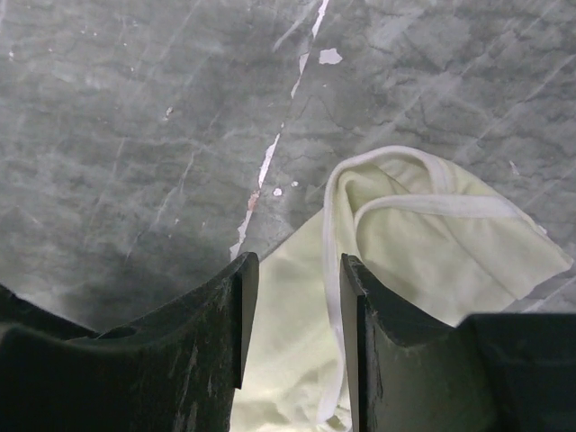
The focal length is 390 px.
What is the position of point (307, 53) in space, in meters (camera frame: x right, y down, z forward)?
(0.008, -0.064, 0.154)

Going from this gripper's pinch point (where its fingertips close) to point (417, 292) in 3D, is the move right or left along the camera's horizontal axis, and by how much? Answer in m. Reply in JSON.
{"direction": "right", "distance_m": 0.053}

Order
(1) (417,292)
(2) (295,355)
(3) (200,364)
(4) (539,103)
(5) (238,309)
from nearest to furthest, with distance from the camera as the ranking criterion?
(3) (200,364), (5) (238,309), (4) (539,103), (1) (417,292), (2) (295,355)

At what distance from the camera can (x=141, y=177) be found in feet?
0.61

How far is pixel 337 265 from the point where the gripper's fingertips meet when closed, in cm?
3.0

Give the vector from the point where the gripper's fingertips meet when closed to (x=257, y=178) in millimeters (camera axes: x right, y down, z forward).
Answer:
(-17, -35, 26)

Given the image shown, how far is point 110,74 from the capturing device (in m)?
0.17

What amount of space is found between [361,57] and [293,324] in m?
0.12

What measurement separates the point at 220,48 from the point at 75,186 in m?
0.10

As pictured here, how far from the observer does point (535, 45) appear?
0.14 metres

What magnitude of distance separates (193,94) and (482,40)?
117mm

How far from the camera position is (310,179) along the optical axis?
0.17m

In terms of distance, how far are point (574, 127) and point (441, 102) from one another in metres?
0.05

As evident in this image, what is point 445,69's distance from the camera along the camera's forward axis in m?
0.14

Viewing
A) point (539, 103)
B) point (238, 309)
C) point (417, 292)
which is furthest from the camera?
point (417, 292)

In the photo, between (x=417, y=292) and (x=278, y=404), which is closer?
(x=417, y=292)

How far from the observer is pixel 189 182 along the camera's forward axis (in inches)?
7.19

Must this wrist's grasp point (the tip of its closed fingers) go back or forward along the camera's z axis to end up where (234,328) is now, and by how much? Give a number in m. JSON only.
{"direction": "back", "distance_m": 0.036}

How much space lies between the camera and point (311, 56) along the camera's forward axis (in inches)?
6.07

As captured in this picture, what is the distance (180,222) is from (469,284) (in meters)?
0.14

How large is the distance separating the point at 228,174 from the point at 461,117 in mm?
101

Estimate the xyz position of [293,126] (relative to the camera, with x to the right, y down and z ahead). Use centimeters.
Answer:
(0.3, -3.8, 16.4)

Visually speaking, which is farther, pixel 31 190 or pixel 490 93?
pixel 31 190

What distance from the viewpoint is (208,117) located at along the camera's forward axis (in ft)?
0.56

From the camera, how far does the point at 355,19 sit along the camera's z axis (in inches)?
5.77

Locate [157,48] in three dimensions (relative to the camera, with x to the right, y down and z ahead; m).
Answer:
(-0.055, -0.070, 0.166)

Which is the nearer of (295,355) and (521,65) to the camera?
(521,65)
